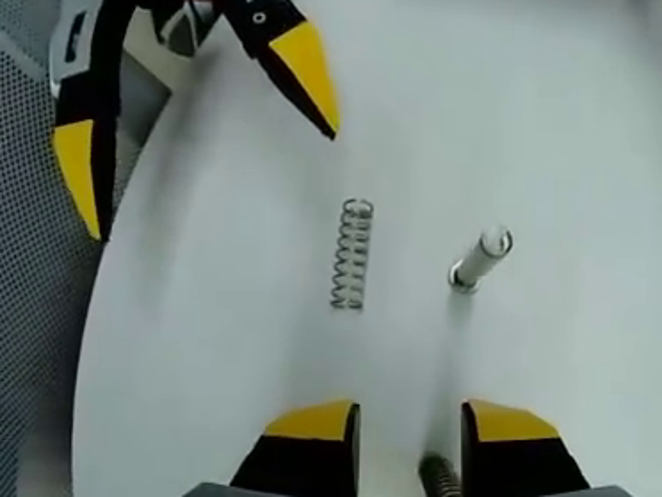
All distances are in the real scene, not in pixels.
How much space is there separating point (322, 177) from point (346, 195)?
17 millimetres

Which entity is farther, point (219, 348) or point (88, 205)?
point (219, 348)

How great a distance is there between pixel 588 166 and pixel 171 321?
256mm

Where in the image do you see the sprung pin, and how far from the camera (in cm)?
[440,492], 11.2 cm

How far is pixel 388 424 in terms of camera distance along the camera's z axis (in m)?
0.160

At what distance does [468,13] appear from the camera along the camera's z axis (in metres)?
0.234

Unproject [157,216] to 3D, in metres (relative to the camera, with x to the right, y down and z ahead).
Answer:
(-0.105, -0.018, 0.210)

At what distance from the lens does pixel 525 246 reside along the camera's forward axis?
17.6 cm

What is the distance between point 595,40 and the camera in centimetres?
21.6

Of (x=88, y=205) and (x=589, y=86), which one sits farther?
(x=589, y=86)

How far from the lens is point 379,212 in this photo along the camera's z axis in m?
0.192

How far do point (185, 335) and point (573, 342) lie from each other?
0.656 ft

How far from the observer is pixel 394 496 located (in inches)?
5.84

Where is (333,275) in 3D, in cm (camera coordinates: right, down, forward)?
(0.1, 1.3, 18.5)

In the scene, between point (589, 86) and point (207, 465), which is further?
point (589, 86)

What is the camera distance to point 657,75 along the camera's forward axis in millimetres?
201

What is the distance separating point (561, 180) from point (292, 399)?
18.7 cm

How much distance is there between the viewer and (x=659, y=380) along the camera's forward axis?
14.1 cm
